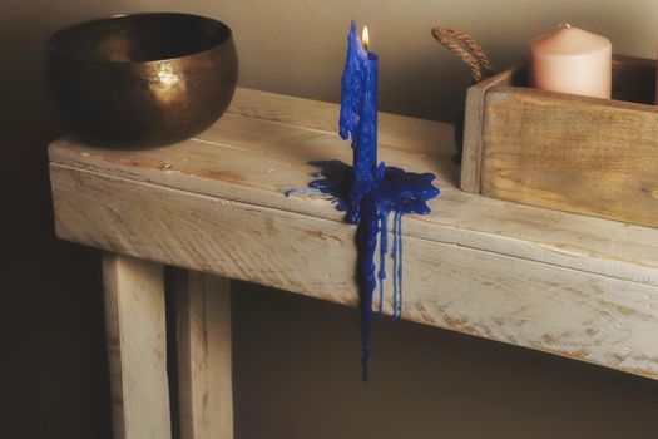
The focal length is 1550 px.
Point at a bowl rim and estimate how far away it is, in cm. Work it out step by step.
Position in the image: (134, 62)
Endpoints: (48, 44), (232, 34)
Span in pixels = √((232 − 48)² + (44 − 34)²) = 184 px
Actual span ≈ 17.6 cm
Depth = focal length × actual span / span in pixels = 1550 × 17.6 / 184 = 148.3 cm
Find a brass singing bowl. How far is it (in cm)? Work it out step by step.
Position in the image: (143, 75)
Endpoints: (50, 83), (236, 70)
Span in pixels = √((236 − 50)² + (83 − 70)²) = 186 px
Actual span ≈ 17.6 cm
Depth = focal length × actual span / span in pixels = 1550 × 17.6 / 186 = 146.7 cm
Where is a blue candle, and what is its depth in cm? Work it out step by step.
Position in the image: (371, 190)
Endpoints: (354, 24), (366, 380)
Span in pixels = √((366 − 354)² + (380 − 24)²) = 356 px
Actual span ≈ 31.9 cm
Depth = focal length × actual span / span in pixels = 1550 × 31.9 / 356 = 138.9 cm
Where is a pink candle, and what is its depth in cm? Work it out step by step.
Position in the image: (572, 62)
Endpoints: (529, 53), (611, 72)
Span in pixels = √((611 − 529)² + (72 − 53)²) = 84 px
Actual span ≈ 7.4 cm
Depth = focal length × actual span / span in pixels = 1550 × 7.4 / 84 = 136.5 cm
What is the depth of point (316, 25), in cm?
169.3
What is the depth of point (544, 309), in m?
1.34
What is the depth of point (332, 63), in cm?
169.9
